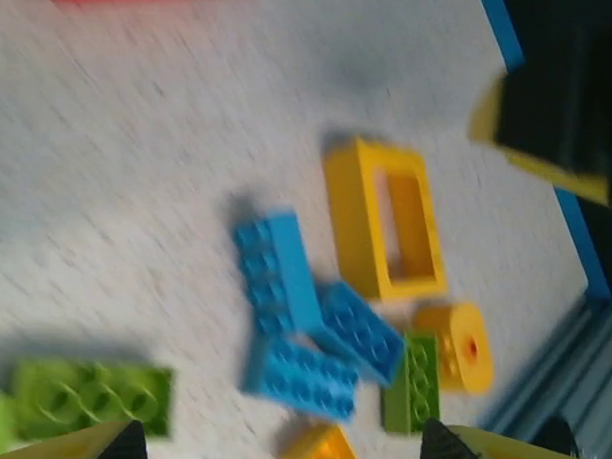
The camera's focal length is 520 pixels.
Input: If the green brick at [410, 401] were dragged vertically to the bottom of the photo, would the bottom-right quarter contain it? Format: JSON
Output: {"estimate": "yes"}
Input: A speaker who always confuses left and right asks for 'the right one' of the green brick at [410, 401] and the blue lego at [282, 293] in this picture. Which do they actually want, the green brick at [410, 401] or the blue lego at [282, 293]? Format: JSON
Output: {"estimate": "the blue lego"}
